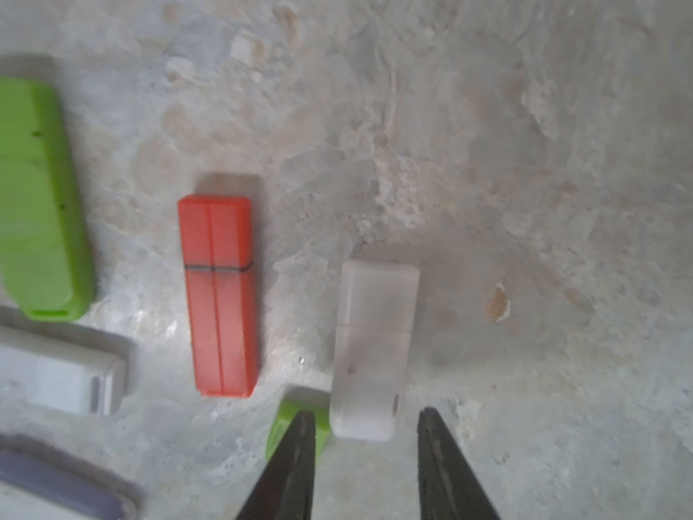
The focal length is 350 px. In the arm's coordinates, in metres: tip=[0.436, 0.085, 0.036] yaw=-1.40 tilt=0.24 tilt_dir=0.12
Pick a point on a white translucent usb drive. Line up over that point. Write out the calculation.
White translucent usb drive: at (372, 347)
Spot straight below the gripper: (368, 396)
Offset right in the image ≈ 0.002 m
Offset up in the image ≈ 0.015 m
Image right, in the arm's axes = (cos(yaw), sin(yaw)) = (cos(-1.40), sin(-1.40)) = (0.170, -0.985)
Image up, in the arm's axes = (-sin(yaw), cos(yaw)) = (0.985, 0.170)
Move = offset right × image right + offset up × image up = 0.002 × (0.170, -0.985) + 0.015 × (0.985, 0.170) = (0.015, 0.001) m
Target = tip + move = (0.436, 0.085) + (0.015, 0.001) = (0.451, 0.086) m
Distance to move = √(0.015² + 0.001²) = 0.015 m
Lined up to begin with (within 0.02 m)? 0.015 < 0.02, so yes
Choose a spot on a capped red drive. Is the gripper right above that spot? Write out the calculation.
Capped red drive: at (220, 295)
Spot straight below the gripper: (368, 396)
Offset right in the image ≈ -0.040 m
Offset up in the image ≈ 0.031 m
Image right, in the arm's axes = (cos(yaw), sin(yaw)) = (cos(-1.40), sin(-1.40)) = (0.170, -0.985)
Image up, in the arm's axes = (-sin(yaw), cos(yaw)) = (0.985, 0.170)
Move = offset right × image right + offset up × image up = -0.040 × (0.170, -0.985) + 0.031 × (0.985, 0.170) = (0.024, 0.045) m
Target = tip + move = (0.436, 0.085) + (0.024, 0.045) = (0.460, 0.130) m
Distance to move = √(0.024² + 0.045²) = 0.051 m
Lined up (within 0.02 m)? 0.051 ≥ 0.02, so no
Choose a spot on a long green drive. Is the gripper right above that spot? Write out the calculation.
Long green drive: at (22, 195)
Spot straight below the gripper: (368, 396)
Offset right in the image ≈ -0.087 m
Offset up in the image ≈ 0.057 m
Image right, in the arm's axes = (cos(yaw), sin(yaw)) = (cos(-1.40), sin(-1.40)) = (0.170, -0.985)
Image up, in the arm's axes = (-sin(yaw), cos(yaw)) = (0.985, 0.170)
Move = offset right × image right + offset up × image up = -0.087 × (0.170, -0.985) + 0.057 × (0.985, 0.170) = (0.041, 0.095) m
Target = tip + move = (0.436, 0.085) + (0.041, 0.095) = (0.477, 0.180) m
Distance to move = √(0.041² + 0.095²) = 0.103 m
Lined up (within 0.02 m)? 0.103 ≥ 0.02, so no
